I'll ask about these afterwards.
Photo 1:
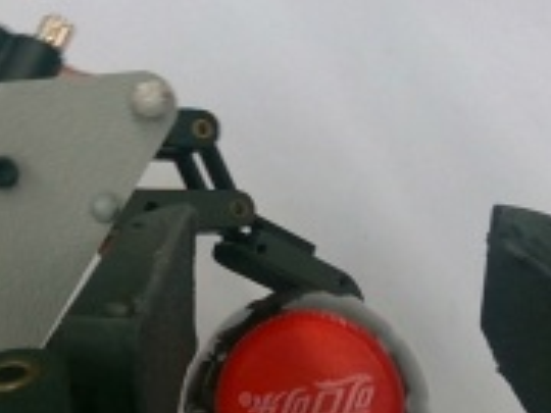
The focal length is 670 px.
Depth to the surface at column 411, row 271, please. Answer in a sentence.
It's about 31.3 centimeters away.

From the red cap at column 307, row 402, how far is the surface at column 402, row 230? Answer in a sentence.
They're about 23.4 centimeters apart.

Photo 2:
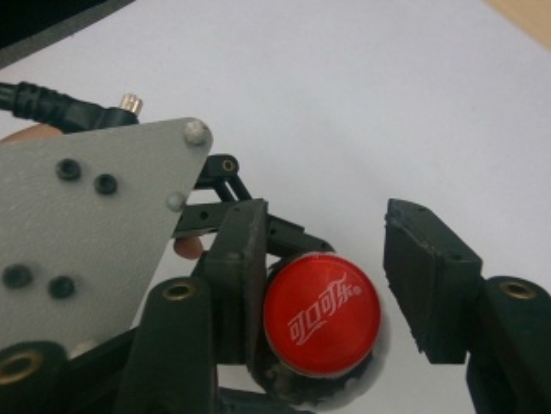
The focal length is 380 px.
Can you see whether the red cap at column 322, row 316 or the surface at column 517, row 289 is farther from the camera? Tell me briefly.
Looks like the red cap at column 322, row 316.

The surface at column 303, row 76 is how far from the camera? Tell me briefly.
Somewhere near 35.8 centimeters.

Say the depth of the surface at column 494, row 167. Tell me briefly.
Close to 31.3 centimeters.

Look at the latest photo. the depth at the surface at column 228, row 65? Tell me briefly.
Roughly 36.9 centimeters.

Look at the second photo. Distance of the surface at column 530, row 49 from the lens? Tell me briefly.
Looks like 35.5 centimeters.

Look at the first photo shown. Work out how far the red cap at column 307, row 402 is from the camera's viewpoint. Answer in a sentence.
I'd say 9.2 centimeters.

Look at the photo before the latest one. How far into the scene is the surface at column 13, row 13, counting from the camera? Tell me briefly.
Depth: 36.0 centimeters.

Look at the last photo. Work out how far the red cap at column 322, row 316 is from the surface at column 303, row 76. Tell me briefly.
Around 30.9 centimeters, point to point.

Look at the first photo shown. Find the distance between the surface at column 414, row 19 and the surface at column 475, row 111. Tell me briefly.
About 6.0 centimeters, straight-line.

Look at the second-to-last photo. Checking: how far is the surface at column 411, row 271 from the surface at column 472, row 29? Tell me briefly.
~13.5 centimeters

